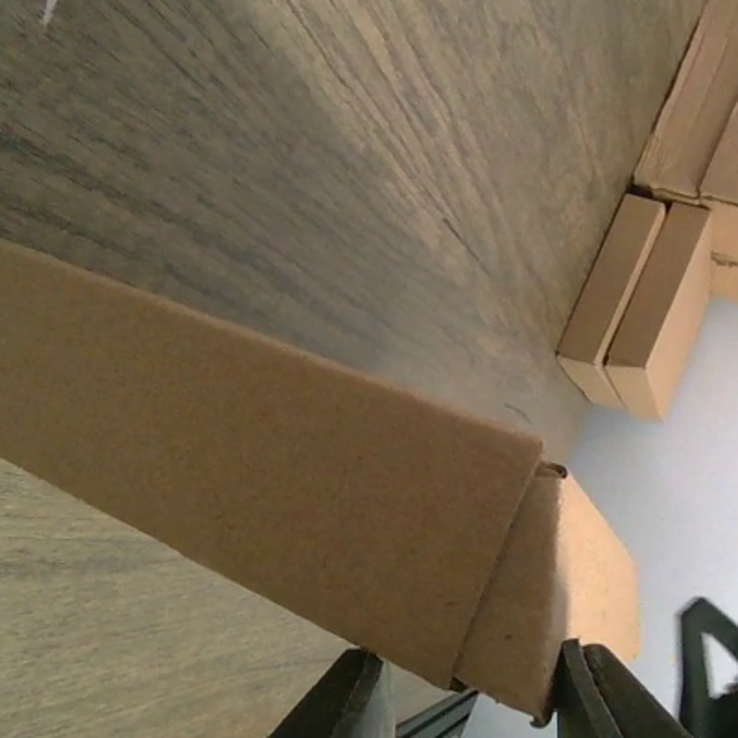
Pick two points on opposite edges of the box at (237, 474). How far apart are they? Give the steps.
Physical size ≈ 3.1 cm
Opposite edges: (203, 566), (285, 347)
Size in pixels = √((285 − 203)² + (566 − 347)²) = 234 px
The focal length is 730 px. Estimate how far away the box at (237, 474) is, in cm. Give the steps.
Depth = focal length × physical size / size in pixels = 730 × 3.1 / 234 = 9.7 cm
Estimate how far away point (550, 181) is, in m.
0.411
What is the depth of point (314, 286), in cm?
25.2
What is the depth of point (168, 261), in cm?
19.1
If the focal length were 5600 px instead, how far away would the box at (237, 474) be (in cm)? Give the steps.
Depth = focal length × physical size / size in pixels = 5600 × 3.1 / 234 = 74.2 cm
